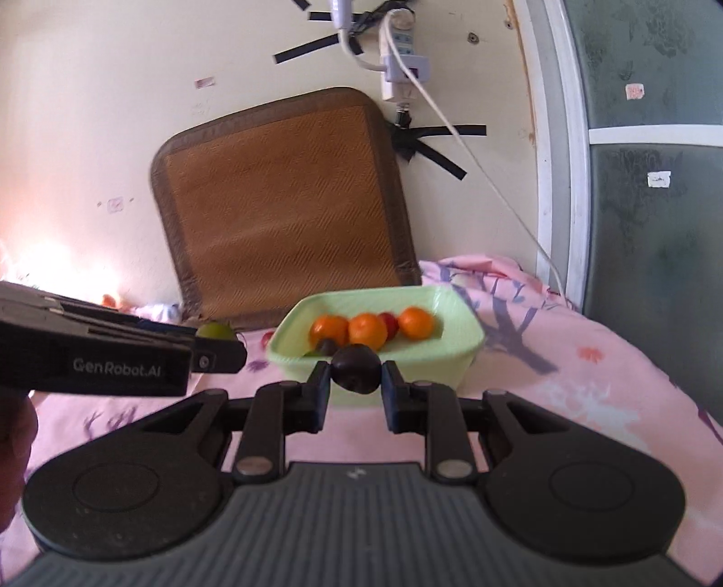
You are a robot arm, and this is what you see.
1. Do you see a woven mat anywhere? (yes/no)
yes
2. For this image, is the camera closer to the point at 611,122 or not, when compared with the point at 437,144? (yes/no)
yes
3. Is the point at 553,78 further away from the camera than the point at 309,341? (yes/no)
yes
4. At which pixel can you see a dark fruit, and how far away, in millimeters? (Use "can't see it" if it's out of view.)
356,368, 131mm
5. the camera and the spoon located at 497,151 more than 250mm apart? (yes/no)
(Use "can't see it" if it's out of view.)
can't see it
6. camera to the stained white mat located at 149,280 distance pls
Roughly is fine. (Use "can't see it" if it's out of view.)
can't see it
